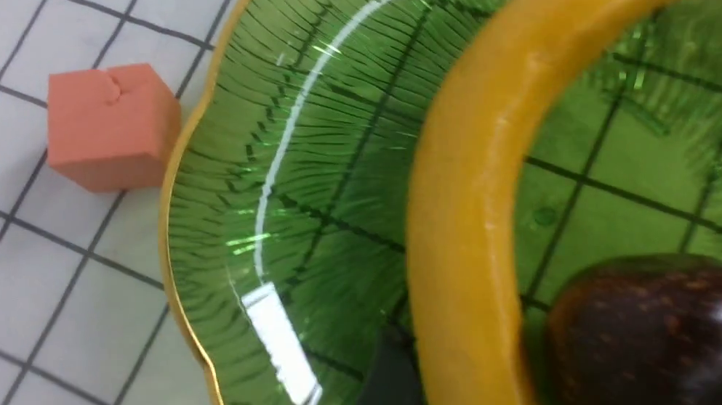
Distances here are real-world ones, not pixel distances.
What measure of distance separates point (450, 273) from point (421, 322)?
0.066 ft

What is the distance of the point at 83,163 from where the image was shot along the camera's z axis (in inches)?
9.29

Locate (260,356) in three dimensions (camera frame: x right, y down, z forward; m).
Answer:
(-0.035, 0.053, 0.226)

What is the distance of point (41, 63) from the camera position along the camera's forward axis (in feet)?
0.957

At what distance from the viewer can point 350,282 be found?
0.809 ft

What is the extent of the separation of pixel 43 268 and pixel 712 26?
27.5 cm

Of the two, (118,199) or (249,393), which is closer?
(249,393)

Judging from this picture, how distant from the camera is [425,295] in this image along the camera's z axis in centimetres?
20.5

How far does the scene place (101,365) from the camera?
253 millimetres

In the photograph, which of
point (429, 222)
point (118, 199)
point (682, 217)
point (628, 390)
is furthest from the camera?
point (118, 199)

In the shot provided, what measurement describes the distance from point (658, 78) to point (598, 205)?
0.054 meters

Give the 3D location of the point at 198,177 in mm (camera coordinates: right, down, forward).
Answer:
(-56, -9, 226)

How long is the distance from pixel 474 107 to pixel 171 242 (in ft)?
0.352

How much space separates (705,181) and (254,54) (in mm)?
167

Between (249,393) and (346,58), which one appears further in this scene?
(346,58)

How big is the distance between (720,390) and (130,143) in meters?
0.199

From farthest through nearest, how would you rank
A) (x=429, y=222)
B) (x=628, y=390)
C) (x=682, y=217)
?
1. (x=682, y=217)
2. (x=429, y=222)
3. (x=628, y=390)

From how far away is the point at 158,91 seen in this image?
0.242 metres

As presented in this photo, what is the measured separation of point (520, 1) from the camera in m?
0.218

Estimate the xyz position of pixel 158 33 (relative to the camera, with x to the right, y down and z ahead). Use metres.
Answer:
(-0.088, -0.074, 0.286)

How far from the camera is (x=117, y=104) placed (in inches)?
9.40

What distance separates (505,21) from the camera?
21.6 centimetres

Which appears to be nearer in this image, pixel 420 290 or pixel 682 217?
pixel 420 290
